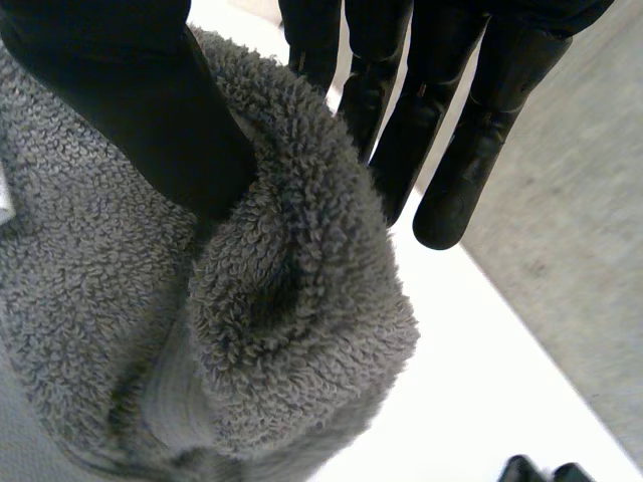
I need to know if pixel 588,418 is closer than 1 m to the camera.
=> Yes
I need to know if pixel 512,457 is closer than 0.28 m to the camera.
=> No
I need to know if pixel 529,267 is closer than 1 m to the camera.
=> Yes
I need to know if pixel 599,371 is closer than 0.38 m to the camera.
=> No
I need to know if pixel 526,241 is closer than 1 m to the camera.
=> Yes
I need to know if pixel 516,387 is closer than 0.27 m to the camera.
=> No
